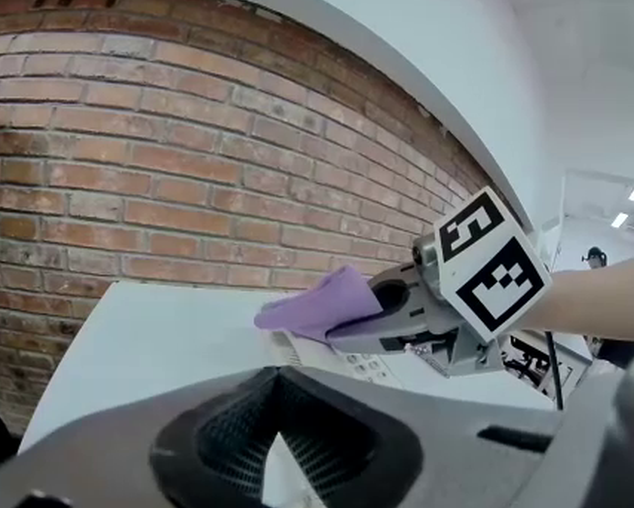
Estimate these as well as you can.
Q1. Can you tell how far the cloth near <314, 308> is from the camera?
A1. 8.4in.

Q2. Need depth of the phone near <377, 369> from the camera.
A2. 11.7in.

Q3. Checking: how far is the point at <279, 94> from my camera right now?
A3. 18.4in.

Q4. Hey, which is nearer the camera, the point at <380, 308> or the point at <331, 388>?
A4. The point at <331, 388>.

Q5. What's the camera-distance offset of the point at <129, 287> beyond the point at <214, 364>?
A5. 4.0in.

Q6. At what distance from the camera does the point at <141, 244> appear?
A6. 15.1in.

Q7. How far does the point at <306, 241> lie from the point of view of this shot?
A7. 23.9in.

